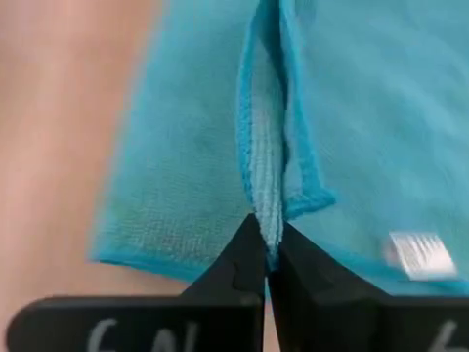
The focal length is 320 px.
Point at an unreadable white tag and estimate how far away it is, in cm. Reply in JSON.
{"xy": [420, 255], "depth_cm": 14.7}
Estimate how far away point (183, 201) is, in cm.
14.5
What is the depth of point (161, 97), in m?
0.159
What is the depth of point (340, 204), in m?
0.153
